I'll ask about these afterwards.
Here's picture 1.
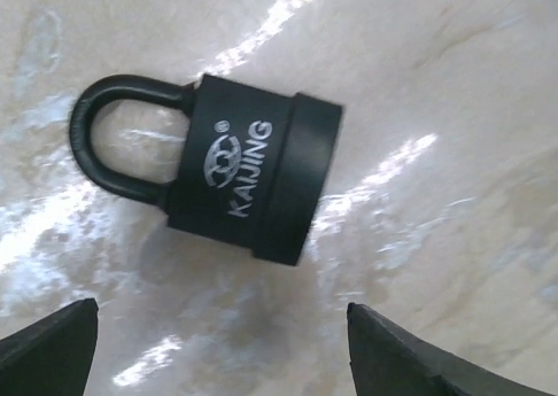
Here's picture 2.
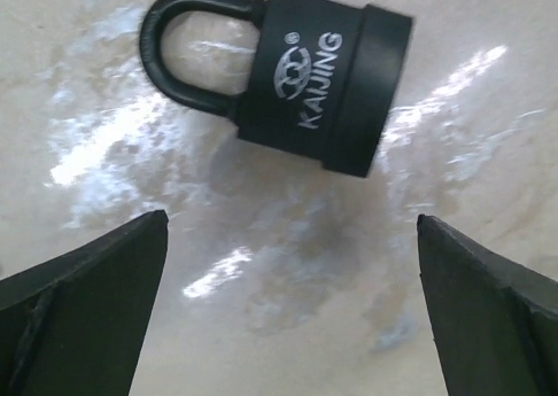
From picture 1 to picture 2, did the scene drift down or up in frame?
Up.
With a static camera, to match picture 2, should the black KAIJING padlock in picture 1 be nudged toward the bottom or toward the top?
Toward the top.
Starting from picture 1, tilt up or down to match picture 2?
Down.
